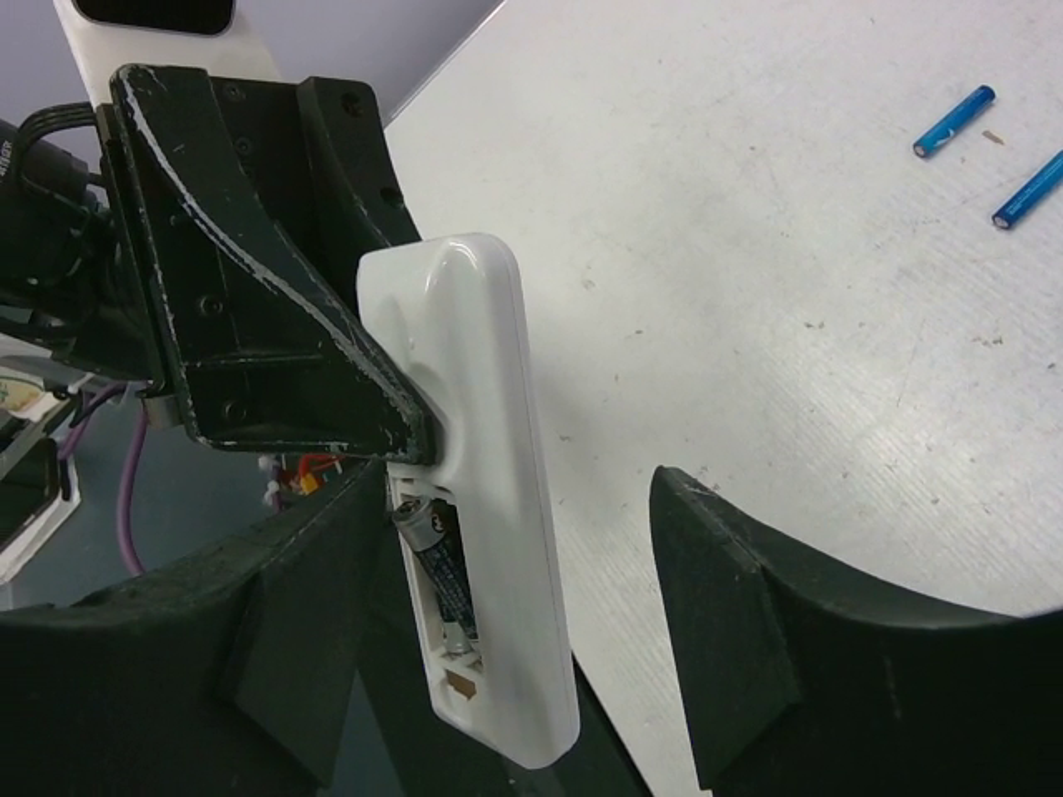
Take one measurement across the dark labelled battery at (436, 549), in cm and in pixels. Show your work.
True size ≈ 3.5 cm
Endpoints: (411, 500), (474, 622)
Size in the image = √((474 - 411)² + (622 - 500)²) = 137 px
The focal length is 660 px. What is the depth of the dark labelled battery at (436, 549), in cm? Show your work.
Depth = focal length · true size / size in the image = 660 · 3.5 / 137 = 16.9 cm
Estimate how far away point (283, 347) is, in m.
0.169
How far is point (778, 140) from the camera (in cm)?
39.6
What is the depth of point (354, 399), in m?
0.153
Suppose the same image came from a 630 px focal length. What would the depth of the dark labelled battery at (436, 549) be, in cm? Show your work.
Depth = focal length · true size / size in the image = 630 · 3.5 / 137 = 16.1 cm
